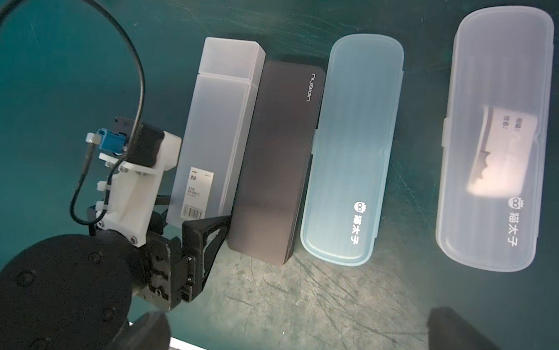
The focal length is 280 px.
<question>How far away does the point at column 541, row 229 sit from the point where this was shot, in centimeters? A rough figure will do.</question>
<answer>About 24 cm from the camera.</answer>
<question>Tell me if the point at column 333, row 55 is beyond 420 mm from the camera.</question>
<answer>No.</answer>
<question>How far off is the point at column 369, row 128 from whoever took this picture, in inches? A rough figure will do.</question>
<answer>I'd estimate 11 in.</answer>
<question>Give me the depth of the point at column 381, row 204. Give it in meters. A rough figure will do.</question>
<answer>Roughly 0.28 m.</answer>
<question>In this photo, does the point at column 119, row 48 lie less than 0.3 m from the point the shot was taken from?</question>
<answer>No.</answer>
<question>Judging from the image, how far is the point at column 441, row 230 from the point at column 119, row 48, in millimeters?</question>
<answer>Best guess: 460 mm.</answer>
